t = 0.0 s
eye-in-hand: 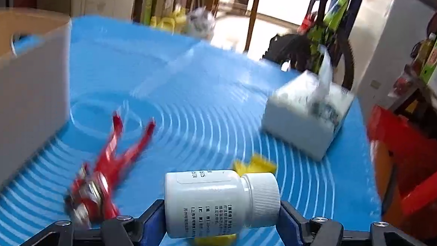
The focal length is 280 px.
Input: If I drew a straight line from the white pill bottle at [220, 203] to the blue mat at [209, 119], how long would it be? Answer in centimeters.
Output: approx. 23.2 centimetres
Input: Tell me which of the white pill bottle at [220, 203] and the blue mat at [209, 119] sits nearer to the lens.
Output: the white pill bottle
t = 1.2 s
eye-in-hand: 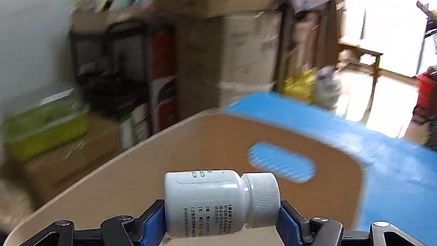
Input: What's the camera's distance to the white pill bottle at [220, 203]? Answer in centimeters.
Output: approx. 11.7 centimetres
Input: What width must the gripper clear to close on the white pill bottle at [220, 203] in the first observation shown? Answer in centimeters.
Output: approx. 3.1 centimetres
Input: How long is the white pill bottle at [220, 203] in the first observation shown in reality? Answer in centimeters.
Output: approx. 5.4 centimetres
